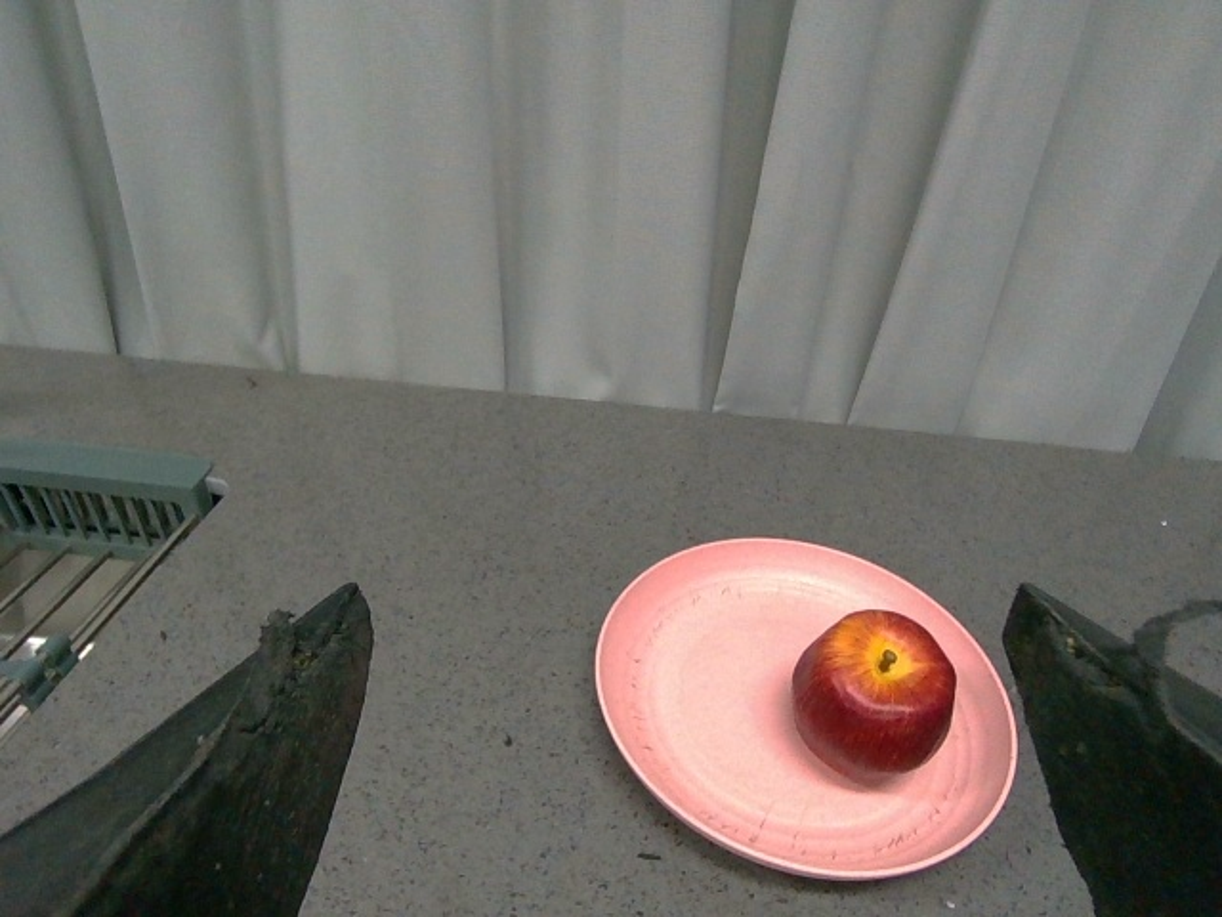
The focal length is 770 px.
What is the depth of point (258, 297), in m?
0.74
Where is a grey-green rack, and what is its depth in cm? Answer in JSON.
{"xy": [94, 497], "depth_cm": 61.7}
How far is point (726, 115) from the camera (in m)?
0.60
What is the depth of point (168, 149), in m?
0.65
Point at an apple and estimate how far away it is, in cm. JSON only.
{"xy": [873, 694], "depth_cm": 36.0}
